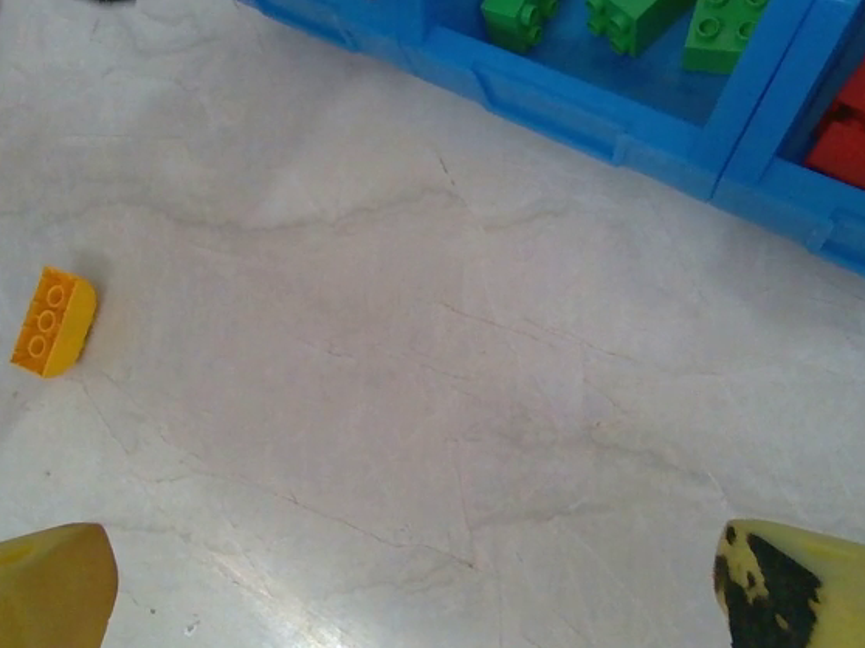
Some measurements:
Is the orange lego @ (64, 303) too wide for fingers limited to a 3 inches opening? Answer in JSON. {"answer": false}
Does the orange lego @ (64, 303) have to shift right or left so it's in the horizontal middle of the photo? Answer in JSON. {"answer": "right"}
